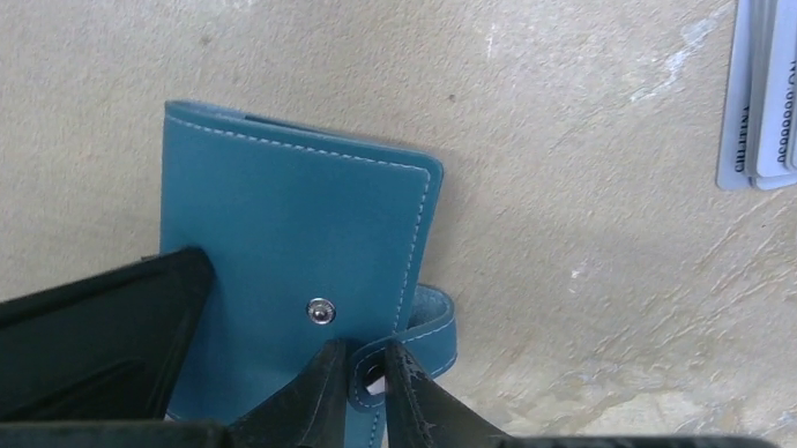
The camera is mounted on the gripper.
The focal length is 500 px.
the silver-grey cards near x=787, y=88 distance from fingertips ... 0.127 meters
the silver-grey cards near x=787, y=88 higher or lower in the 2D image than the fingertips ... higher
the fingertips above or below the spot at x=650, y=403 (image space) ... above
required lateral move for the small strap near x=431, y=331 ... right
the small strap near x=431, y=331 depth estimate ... 0.151 meters
